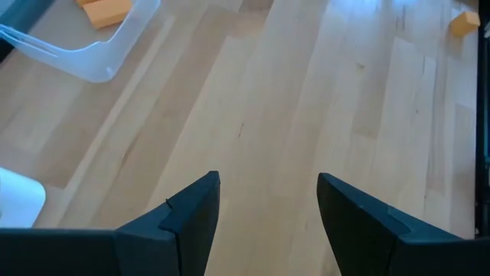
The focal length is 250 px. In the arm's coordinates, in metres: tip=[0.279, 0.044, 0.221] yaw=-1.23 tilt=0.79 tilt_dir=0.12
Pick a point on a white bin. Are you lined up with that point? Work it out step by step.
White bin: pixel (93, 62)
Where the gripper would land, going straight down: (217, 226)
Error right in the image ≈ -0.159 m
Error up in the image ≈ 0.170 m
Image right, in the arm's axes = (cos(yaw), sin(yaw)) = (cos(-1.23), sin(-1.23)) = (0.334, -0.942)
Image up, in the arm's axes = (-sin(yaw), cos(yaw)) = (0.942, 0.334)
Move = error right × image right + error up × image up = -0.159 × (0.334, -0.942) + 0.170 × (0.942, 0.334) = (0.107, 0.207) m
Goal = tip + move = (0.279, 0.044) + (0.107, 0.207) = (0.386, 0.251) m
Length of the move = √(0.107² + 0.207²) = 0.233 m
Lined up (within 0.02 m)? 0.233 ≥ 0.02, so no
